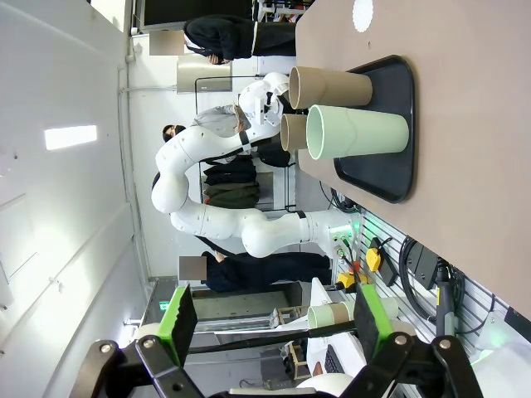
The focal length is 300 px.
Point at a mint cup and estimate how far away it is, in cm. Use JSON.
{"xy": [338, 132], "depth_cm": 42.5}
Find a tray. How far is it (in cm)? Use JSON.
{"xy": [384, 174], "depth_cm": 55.2}
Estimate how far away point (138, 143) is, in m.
4.500
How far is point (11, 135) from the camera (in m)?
1.703
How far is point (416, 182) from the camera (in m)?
0.454
